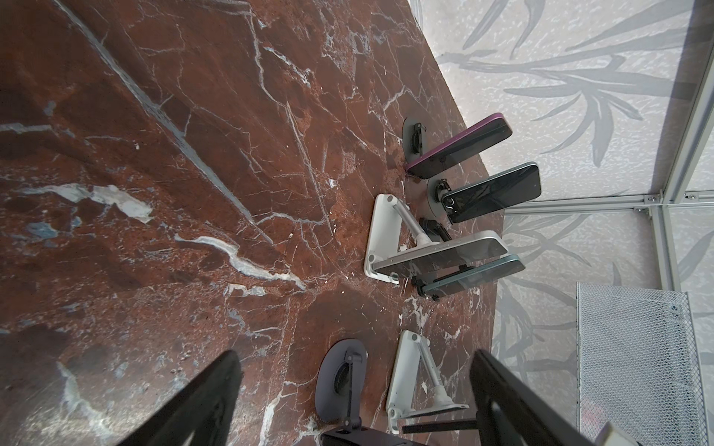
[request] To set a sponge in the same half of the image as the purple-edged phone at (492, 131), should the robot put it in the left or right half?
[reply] right
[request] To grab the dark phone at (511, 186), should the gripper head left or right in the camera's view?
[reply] right
